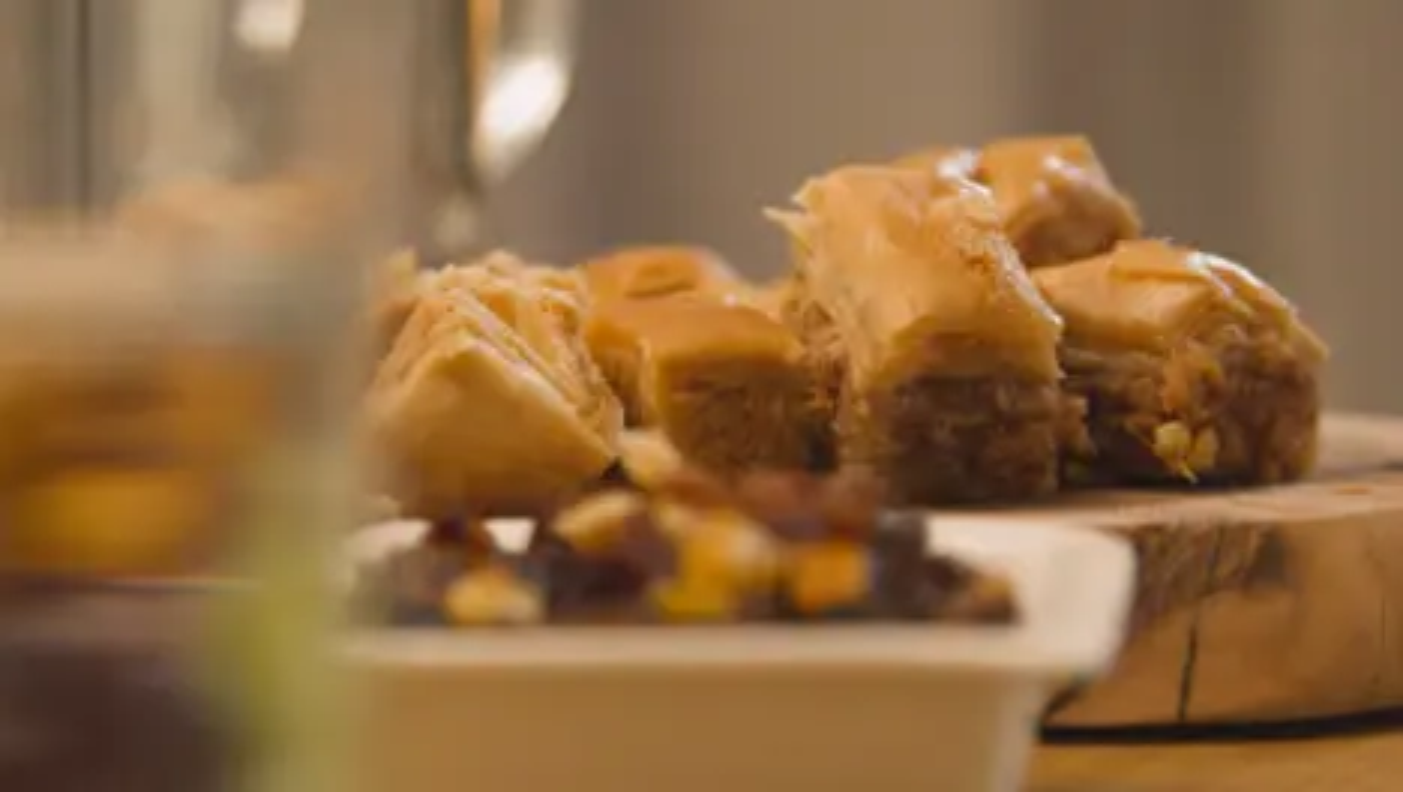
The span of the baklava piece at x=930, y=334 from edge to edge is 3.0 centimeters.
Taking the baklava piece at x=930, y=334 and the stack of baklava at their real sizes, the bigger is the stack of baklava.
Going straight from the baklava piece at x=930, y=334 to the stack of baklava at x=864, y=346 covers 1.3 centimeters.
The stack of baklava appears at a camera distance of 56.9 centimeters.
